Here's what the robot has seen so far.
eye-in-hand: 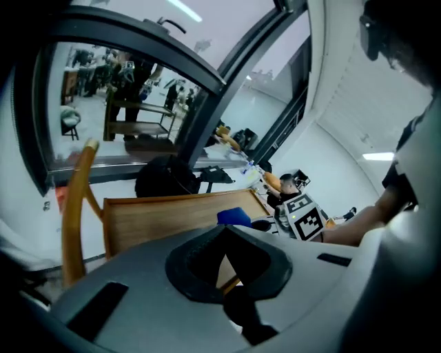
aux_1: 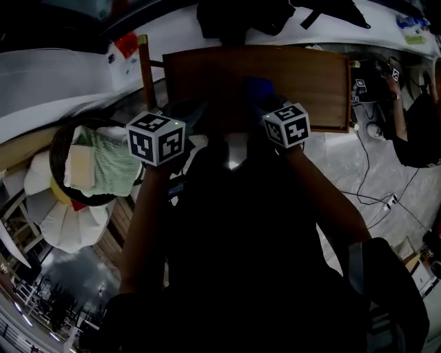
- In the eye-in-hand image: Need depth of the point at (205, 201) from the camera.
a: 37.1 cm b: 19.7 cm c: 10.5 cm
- a: 37.1 cm
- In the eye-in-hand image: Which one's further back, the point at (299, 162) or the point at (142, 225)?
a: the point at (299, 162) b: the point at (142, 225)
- a: the point at (299, 162)
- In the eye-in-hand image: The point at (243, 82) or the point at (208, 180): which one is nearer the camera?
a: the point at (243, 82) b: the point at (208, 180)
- a: the point at (243, 82)
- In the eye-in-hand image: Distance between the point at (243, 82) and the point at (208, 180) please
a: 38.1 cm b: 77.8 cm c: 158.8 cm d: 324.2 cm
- b: 77.8 cm
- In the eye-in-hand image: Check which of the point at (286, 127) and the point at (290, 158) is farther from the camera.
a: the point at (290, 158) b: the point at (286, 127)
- a: the point at (290, 158)
